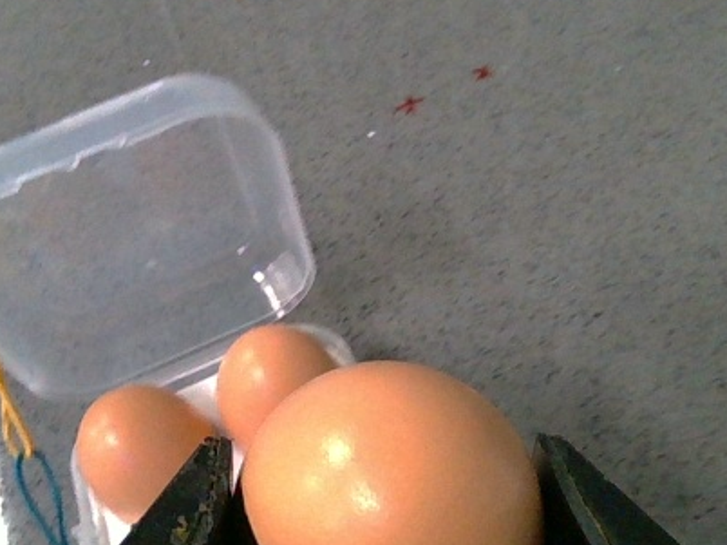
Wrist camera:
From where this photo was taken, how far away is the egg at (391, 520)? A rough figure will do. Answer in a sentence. In this image, the depth of the egg at (391, 520) is roughly 0.08 m.
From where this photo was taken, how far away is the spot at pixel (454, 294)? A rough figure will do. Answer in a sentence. In this image, the depth of the spot at pixel (454, 294) is roughly 0.30 m.
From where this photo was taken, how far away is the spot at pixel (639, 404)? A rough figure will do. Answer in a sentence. In this image, the depth of the spot at pixel (639, 404) is roughly 0.26 m.
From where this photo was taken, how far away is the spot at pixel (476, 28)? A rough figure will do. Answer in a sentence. In this image, the depth of the spot at pixel (476, 28) is roughly 0.44 m.
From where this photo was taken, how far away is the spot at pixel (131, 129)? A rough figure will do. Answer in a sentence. In this image, the depth of the spot at pixel (131, 129) is roughly 0.17 m.
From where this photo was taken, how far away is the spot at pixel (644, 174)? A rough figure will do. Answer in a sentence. In this image, the depth of the spot at pixel (644, 174) is roughly 0.33 m.
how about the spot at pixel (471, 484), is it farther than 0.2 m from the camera no
